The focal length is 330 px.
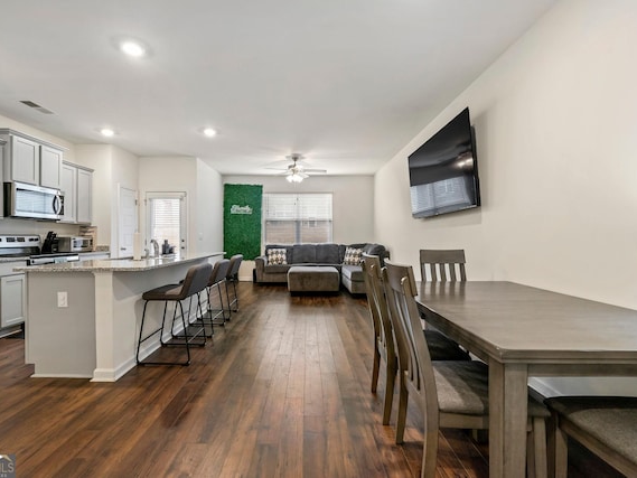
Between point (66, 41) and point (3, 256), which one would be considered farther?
point (3, 256)

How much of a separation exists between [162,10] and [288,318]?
3.59 meters

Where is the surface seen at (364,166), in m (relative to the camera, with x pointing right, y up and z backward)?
(0.97, 1.57, -7.20)

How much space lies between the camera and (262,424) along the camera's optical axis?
6.55 feet

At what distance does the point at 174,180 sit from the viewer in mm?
6348

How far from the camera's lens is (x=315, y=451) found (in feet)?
5.78

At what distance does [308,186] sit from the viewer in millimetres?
8286

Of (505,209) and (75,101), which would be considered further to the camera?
(75,101)

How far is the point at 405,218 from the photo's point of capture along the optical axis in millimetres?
5600

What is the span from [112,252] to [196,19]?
452cm

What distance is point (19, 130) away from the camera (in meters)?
4.35

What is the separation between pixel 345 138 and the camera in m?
5.12

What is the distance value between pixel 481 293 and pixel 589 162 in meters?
0.97

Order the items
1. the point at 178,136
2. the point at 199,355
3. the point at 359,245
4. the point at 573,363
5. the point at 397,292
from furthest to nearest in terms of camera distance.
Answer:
the point at 359,245, the point at 178,136, the point at 199,355, the point at 397,292, the point at 573,363

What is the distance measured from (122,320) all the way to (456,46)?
3.51m

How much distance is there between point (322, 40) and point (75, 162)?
15.8 ft

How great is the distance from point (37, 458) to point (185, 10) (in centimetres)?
278

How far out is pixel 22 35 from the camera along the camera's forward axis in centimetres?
242

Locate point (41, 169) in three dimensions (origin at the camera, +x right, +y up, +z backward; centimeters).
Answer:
(-367, 92, -422)

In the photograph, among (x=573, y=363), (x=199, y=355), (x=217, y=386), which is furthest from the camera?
(x=199, y=355)

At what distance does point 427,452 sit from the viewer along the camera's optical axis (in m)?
1.38

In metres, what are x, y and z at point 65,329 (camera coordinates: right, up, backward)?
(-2.05, -0.73, -2.59)
